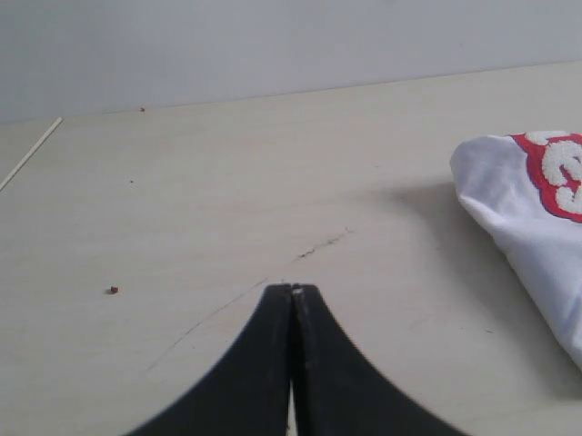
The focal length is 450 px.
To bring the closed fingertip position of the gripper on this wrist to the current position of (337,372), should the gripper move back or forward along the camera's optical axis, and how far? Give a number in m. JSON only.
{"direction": "back", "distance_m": 0.044}

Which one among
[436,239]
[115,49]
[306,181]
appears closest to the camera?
[436,239]

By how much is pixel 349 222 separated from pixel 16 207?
1.176ft

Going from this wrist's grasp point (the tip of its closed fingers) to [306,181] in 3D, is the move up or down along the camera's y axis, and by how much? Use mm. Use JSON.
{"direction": "up", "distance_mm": 50}

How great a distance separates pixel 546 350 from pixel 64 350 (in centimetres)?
32.6

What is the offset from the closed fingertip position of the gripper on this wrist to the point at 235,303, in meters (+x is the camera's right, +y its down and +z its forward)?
(-0.042, 0.049, 0.223)

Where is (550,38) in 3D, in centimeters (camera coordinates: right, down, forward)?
(36.2, -22.2, 62.7)

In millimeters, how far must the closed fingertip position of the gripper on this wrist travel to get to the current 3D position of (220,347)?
211

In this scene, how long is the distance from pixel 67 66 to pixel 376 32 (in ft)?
1.399

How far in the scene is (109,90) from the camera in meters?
0.650

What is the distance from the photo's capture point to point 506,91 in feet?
1.939

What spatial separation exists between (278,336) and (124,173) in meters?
0.480

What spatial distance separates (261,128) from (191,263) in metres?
0.251

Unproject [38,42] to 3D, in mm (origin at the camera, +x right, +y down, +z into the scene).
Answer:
(-333, -207, 601)

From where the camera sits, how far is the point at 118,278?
0.380 metres

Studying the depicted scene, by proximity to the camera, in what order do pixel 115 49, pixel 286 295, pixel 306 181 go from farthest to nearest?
pixel 115 49 → pixel 306 181 → pixel 286 295

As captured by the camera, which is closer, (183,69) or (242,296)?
(242,296)

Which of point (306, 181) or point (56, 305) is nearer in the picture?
point (56, 305)

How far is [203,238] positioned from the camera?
410 millimetres

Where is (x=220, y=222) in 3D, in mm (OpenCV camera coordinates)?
(-66, 23, 428)

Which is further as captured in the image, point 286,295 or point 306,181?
point 306,181

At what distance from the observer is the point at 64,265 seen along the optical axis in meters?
0.401

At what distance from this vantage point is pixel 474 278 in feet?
1.104

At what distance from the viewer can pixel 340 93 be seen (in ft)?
2.120

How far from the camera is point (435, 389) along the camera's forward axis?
27.1cm

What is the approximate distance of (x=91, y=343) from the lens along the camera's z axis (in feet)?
1.074

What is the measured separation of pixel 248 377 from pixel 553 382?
0.863 feet
